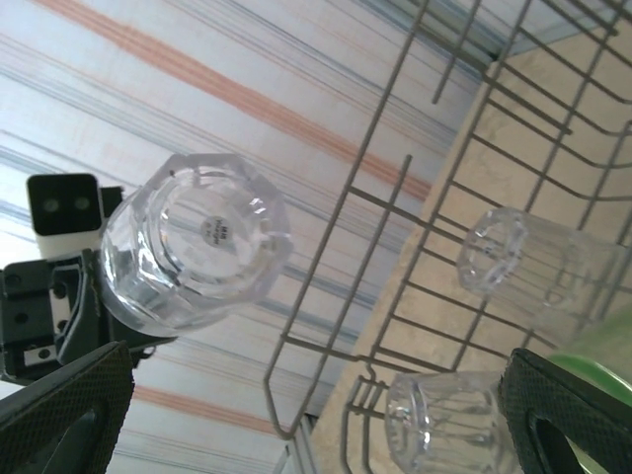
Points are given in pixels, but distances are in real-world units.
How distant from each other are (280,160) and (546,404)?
593mm

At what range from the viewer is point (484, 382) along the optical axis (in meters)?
0.282

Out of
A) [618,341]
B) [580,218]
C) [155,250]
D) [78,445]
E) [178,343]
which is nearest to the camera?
[78,445]

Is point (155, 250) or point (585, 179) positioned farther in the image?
point (585, 179)

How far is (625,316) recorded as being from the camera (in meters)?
0.175

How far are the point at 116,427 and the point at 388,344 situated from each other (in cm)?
53.0

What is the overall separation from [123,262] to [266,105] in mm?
505

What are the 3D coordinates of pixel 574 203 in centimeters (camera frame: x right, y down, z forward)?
(25.8, -3.0, 38.2)

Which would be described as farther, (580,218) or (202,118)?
(202,118)

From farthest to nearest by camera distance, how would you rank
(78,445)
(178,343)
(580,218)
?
1. (178,343)
2. (580,218)
3. (78,445)

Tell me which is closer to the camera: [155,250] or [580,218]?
[155,250]

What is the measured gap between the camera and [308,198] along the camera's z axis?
2.178 ft

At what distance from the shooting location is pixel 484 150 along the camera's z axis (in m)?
0.550

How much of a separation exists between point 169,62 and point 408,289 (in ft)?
1.617

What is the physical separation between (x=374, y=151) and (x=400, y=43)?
17.9 cm

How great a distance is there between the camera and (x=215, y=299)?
0.149 meters

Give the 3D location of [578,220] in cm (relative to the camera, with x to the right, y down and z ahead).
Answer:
(25.4, -1.3, 37.0)

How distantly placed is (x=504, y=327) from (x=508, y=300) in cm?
15.4

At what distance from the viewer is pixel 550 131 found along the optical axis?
44.9 cm

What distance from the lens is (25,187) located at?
1.847ft

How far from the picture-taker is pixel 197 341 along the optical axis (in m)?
0.675

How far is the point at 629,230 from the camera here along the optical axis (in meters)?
0.317

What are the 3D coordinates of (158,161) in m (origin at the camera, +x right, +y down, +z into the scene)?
(-0.240, -0.113, 0.600)
